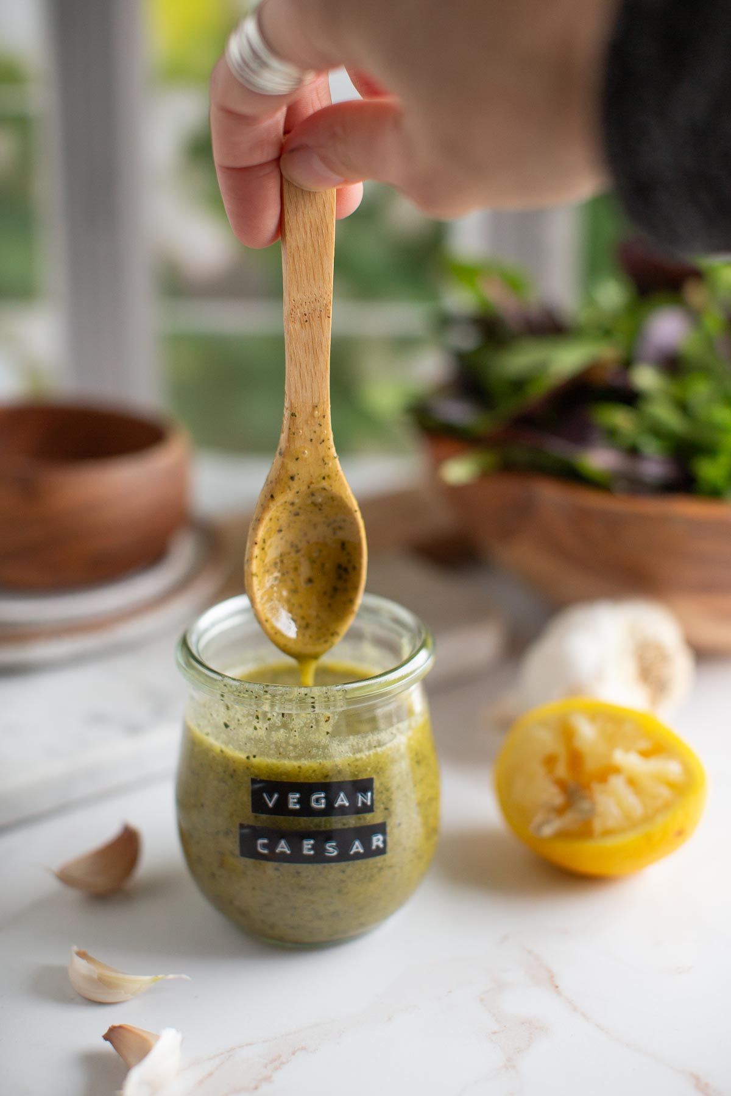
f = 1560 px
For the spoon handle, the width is 1.2 centimeters.
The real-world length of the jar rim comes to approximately 6.9 centimeters.
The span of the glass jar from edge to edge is 6.9 centimeters.
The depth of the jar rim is 40.6 centimeters.
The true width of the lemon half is 6.2 centimeters.
